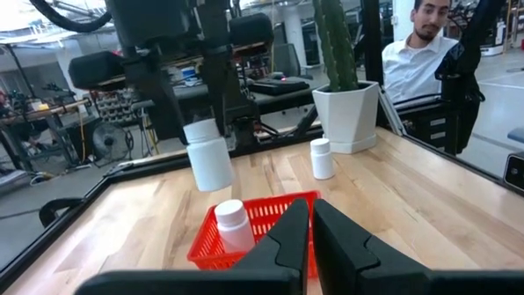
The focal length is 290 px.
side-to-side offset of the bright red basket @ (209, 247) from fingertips Left by 9.5 centimetres.
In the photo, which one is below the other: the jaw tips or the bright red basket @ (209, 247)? The bright red basket @ (209, 247).
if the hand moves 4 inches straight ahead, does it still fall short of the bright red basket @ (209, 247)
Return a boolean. True
